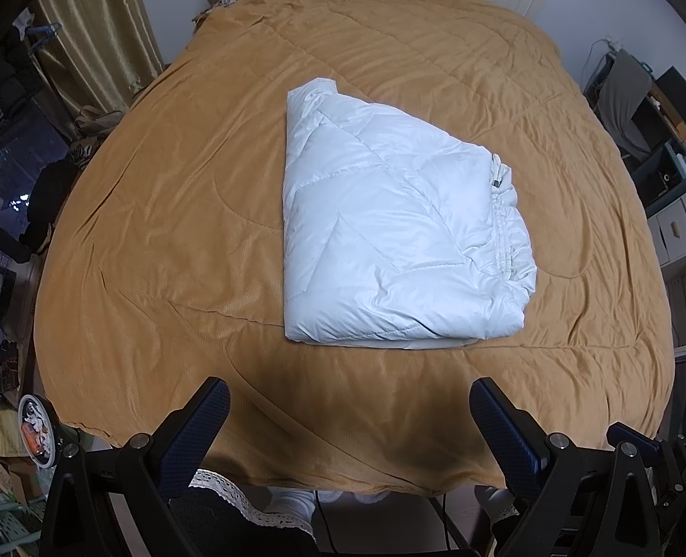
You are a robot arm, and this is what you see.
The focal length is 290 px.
Prompt: Is distance camera to pixel [252, 64] smaller than 100 centimeters? Write 1 for yes and 0 for no.
Response: 1

Prompt: Find which of the tan bedspread @ [168, 215] and pixel [455, 183] lies farther from the camera.
Response: My answer is the tan bedspread @ [168, 215].

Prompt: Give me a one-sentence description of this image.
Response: A folded white puffy garment lies on a tan bedspread in a cluttered room, with two dark gripper jaws in the foreground.

Prompt: Now find how far the tan bedspread @ [168, 215] is from the white puffy jacket @ [393, 243]. [centimeters]
Response: Roughly 33.8 centimeters in a straight line.

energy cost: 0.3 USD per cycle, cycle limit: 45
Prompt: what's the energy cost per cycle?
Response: 0.3 USD per cycle

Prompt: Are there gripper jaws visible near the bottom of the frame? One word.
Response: Yes

Prompt: Check: the white puffy jacket @ [393, 243] nearer than 60 centimeters to camera? Write 1 for yes and 0 for no.
Response: 1

